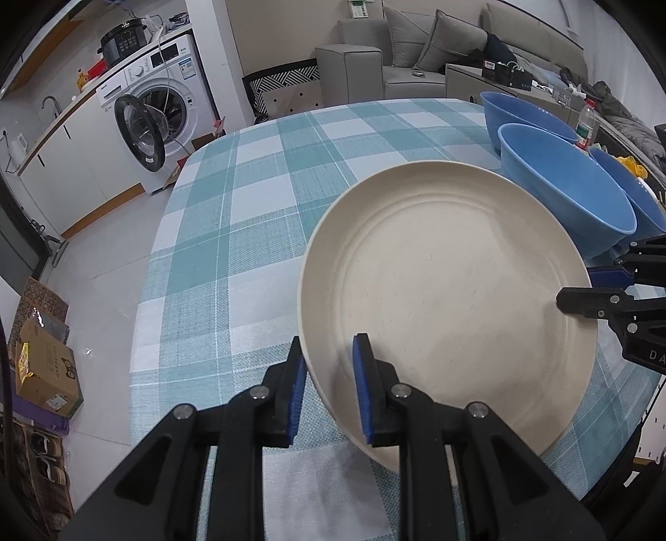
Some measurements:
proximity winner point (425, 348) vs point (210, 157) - Point (425, 348)
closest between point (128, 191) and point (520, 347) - Point (520, 347)
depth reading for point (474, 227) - 16.3 centimeters
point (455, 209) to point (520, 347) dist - 10.8 centimeters
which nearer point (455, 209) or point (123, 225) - Point (455, 209)
